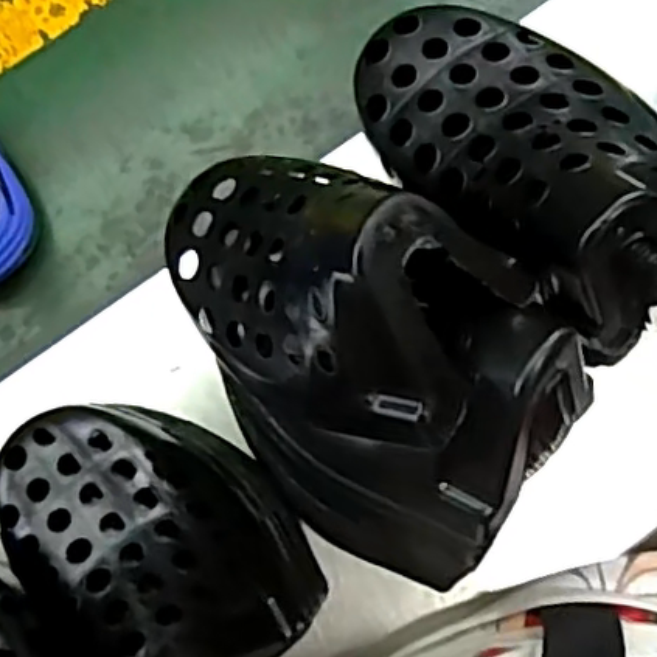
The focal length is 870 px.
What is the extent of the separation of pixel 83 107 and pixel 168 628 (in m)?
0.30

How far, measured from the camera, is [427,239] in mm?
221

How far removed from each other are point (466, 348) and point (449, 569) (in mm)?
167

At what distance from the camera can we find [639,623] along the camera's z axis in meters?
0.36

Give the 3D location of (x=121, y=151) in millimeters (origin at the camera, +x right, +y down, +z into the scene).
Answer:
(-113, -97, 468)

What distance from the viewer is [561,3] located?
0.46 meters

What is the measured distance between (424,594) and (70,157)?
28.9 cm

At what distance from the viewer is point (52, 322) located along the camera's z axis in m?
0.46

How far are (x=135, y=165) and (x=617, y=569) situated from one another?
312 mm

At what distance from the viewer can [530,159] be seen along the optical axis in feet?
0.86

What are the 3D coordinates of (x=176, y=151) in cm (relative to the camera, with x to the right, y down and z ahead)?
(-8.3, -9.7, 46.5)

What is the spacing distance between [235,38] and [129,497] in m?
0.27

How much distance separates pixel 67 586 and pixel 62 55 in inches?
12.03

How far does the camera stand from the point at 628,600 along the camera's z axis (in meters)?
0.38

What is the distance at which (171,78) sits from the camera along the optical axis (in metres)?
0.47

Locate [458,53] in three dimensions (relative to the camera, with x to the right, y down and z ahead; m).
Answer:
(0.046, -0.097, 0.298)

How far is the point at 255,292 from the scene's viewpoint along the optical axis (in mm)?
277

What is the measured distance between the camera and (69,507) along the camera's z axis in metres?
0.33
